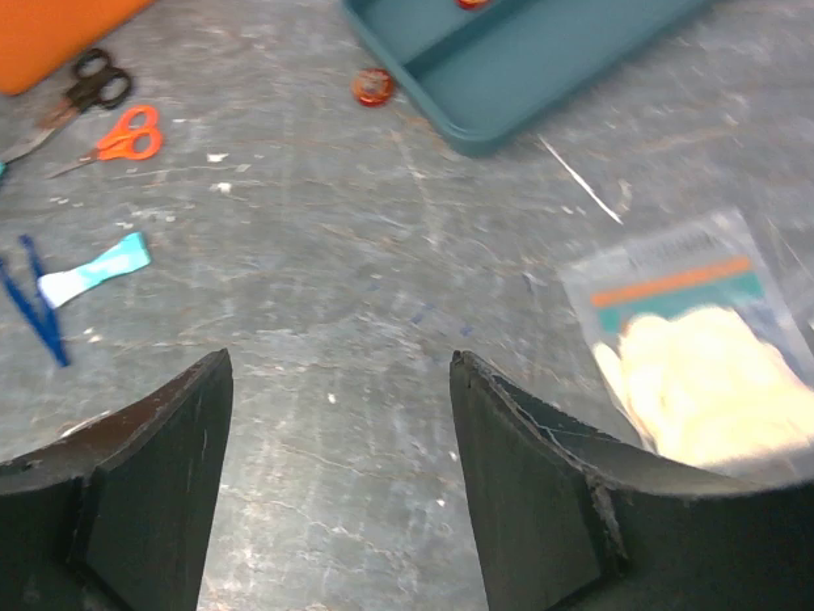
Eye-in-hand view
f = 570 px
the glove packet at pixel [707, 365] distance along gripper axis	6.7cm
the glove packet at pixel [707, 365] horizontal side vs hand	right
